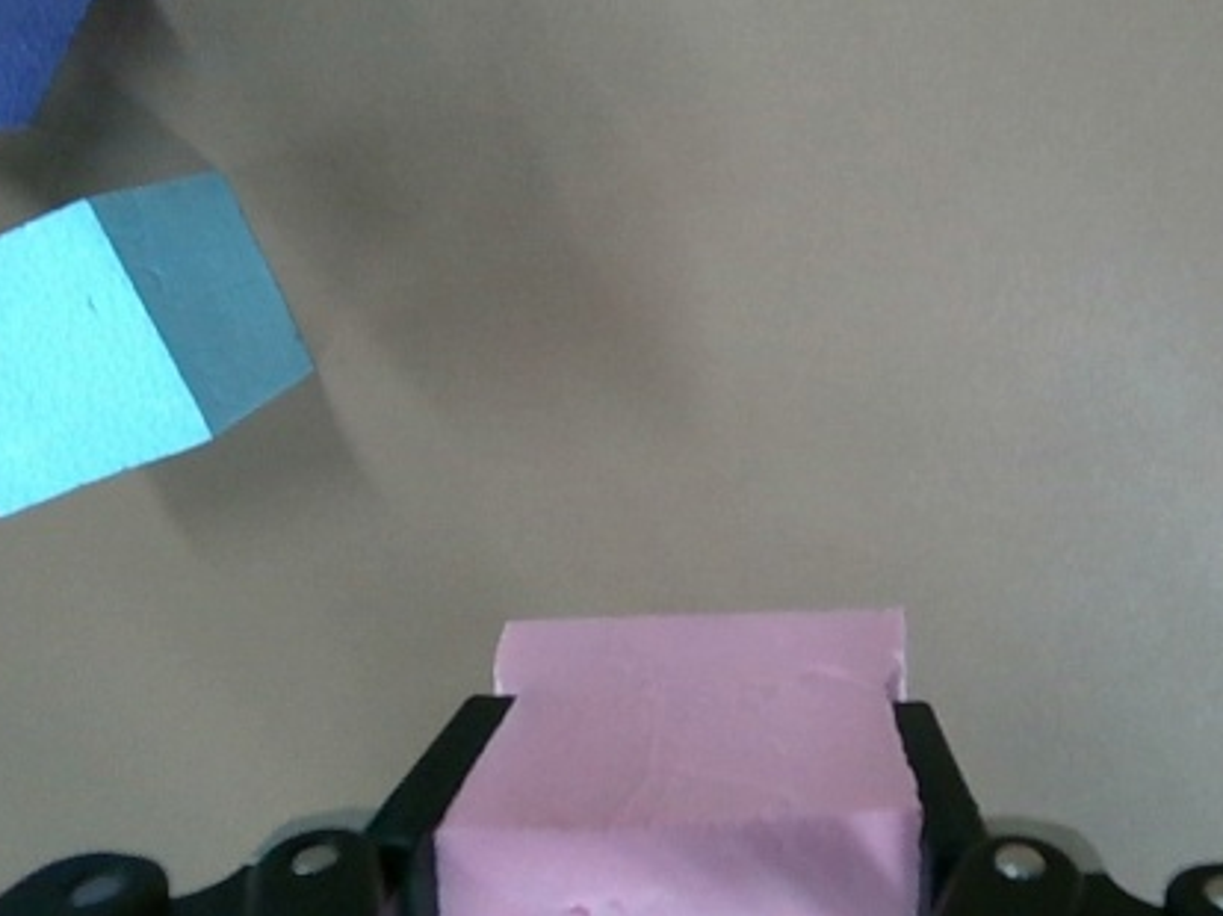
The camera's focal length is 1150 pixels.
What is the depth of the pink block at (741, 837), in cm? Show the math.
Real span ≈ 5.4 cm
Edges: (438, 837), (920, 837)
Span in pixels = 920 − 438 = 482 px
Distance from the camera = focal length × real span / span in pixels = 1150 × 5.4 / 482 = 12.9 cm
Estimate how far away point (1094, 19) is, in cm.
29.3
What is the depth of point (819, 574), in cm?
33.3
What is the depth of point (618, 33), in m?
0.296
